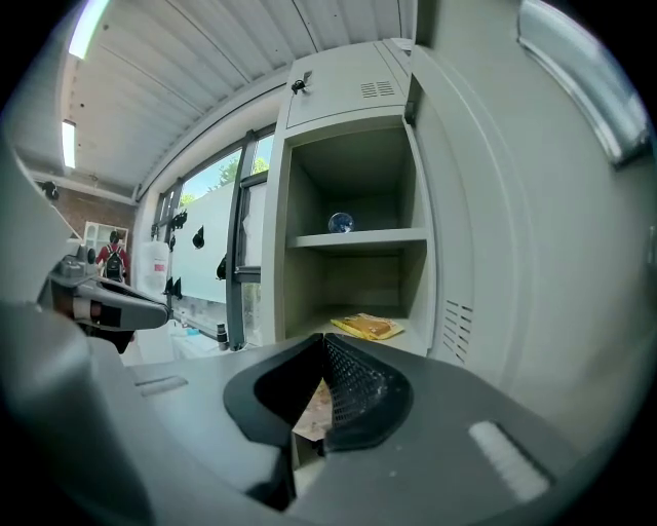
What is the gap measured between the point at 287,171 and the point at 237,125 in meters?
1.708

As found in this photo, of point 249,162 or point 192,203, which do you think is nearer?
point 249,162

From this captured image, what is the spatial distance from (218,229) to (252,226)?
481mm

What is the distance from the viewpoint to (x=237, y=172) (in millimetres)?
1232

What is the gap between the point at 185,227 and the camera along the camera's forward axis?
1.607 meters

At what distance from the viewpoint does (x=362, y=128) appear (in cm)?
24.5

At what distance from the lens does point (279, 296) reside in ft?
0.870

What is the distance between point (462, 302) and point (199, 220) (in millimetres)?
2189

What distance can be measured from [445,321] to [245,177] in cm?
164.7

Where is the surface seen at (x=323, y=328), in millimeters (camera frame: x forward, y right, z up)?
(354, -8, -167)

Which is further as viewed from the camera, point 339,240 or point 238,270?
point 238,270

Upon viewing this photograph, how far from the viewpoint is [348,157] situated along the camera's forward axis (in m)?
0.349

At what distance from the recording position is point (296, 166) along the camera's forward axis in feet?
1.209

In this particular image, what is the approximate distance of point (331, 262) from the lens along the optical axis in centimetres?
65.0

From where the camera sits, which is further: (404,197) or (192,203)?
(192,203)

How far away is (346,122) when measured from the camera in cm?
23.7

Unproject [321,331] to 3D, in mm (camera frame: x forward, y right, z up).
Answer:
(331, -12, -164)

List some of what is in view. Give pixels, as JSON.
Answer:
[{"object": "packet", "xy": [311, 404]}]
